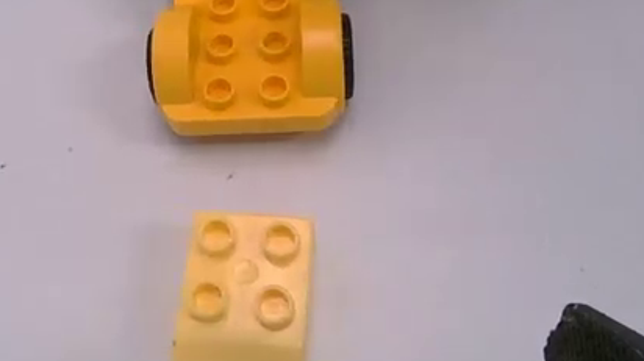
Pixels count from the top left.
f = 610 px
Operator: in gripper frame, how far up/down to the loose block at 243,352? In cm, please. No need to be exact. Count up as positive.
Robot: -4
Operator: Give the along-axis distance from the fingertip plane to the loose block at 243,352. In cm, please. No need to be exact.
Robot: 4
